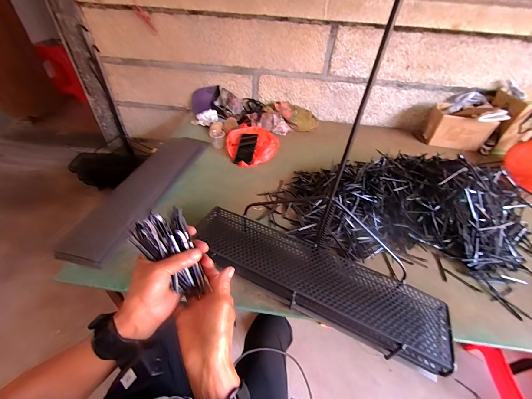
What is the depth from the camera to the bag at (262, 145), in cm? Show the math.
Edge pixels: (225, 144), (279, 144)
Actual size across the view: about 22.8 cm
Apparent size = 279 - 225 = 54 px
Focal length: about 250 px
Distance from the camera = focal length * actual size / apparent size = 250 * 22.8 / 54 = 105.6 cm
